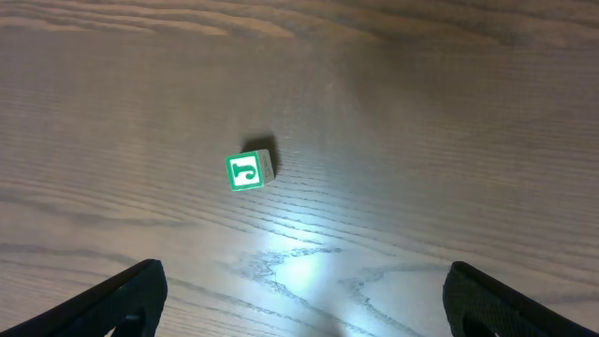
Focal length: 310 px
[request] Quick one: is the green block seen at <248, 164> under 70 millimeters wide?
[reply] Yes.
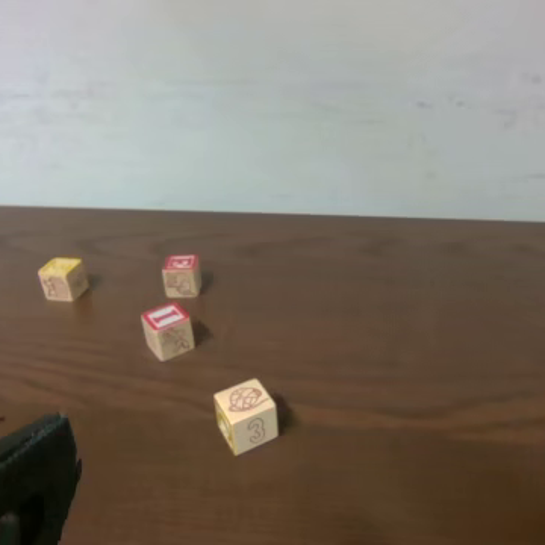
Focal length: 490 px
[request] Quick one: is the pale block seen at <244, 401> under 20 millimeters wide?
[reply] No.
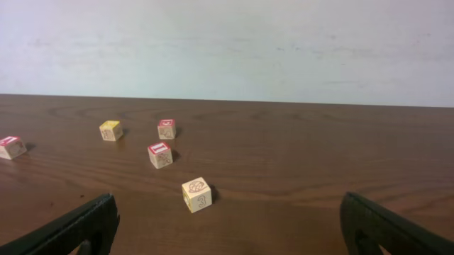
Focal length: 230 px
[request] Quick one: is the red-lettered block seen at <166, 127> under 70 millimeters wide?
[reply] Yes.
